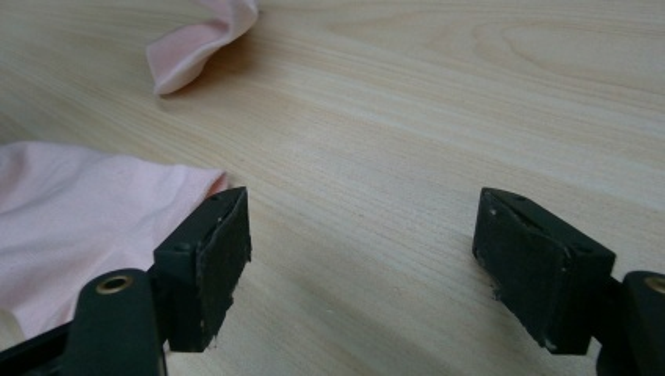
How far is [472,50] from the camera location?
0.504ft

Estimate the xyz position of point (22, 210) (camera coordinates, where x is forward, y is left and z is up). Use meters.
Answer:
(0.156, 0.142, -0.011)

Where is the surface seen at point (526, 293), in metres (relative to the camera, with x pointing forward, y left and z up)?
(0.072, -0.041, -0.022)

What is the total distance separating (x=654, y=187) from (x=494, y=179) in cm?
4.5

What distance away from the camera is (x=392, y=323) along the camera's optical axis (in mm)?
103

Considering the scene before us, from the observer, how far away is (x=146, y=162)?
0.163 metres

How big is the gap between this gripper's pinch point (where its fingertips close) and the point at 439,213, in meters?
0.029

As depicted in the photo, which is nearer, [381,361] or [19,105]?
[381,361]

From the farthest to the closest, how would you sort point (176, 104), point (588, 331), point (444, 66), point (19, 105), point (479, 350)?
point (19, 105) > point (176, 104) > point (444, 66) > point (479, 350) > point (588, 331)

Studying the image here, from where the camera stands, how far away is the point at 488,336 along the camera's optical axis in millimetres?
95

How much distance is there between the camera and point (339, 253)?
118mm

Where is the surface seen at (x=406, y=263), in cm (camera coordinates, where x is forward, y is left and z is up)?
(11.1, -2.4, -2.5)

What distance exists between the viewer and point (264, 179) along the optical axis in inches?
5.64

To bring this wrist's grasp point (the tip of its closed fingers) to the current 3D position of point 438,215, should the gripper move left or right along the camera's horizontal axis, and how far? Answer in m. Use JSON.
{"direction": "right", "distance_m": 0.028}

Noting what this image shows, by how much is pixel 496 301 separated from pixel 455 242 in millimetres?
21

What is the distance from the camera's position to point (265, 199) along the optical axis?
0.452ft

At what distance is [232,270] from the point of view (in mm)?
82

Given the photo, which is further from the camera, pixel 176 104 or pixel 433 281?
pixel 176 104

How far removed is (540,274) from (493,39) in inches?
4.92

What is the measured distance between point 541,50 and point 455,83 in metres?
0.039

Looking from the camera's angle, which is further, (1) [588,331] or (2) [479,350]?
(2) [479,350]

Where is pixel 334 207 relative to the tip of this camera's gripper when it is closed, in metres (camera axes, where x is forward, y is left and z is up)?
(0.016, 0.008, -0.001)

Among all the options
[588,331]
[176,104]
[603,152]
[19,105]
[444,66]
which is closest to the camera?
[588,331]

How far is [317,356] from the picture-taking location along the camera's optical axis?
10.3 centimetres

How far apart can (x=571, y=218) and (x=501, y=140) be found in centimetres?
3.6

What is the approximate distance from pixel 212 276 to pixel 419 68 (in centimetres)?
13.0

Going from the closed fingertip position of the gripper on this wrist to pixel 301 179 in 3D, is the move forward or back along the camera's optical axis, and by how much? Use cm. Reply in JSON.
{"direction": "forward", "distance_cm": 2.6}
